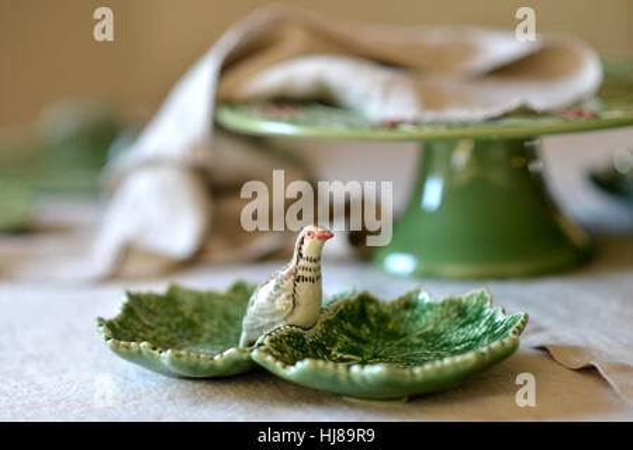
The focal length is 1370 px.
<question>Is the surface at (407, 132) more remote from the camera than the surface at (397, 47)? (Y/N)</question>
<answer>N</answer>
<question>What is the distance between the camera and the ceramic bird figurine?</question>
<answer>670 millimeters</answer>
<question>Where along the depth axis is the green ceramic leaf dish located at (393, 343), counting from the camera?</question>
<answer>695 millimeters</answer>
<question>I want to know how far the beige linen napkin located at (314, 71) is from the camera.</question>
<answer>933 millimeters</answer>
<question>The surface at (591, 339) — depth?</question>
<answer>742 millimeters</answer>
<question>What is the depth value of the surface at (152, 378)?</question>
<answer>694 millimeters</answer>
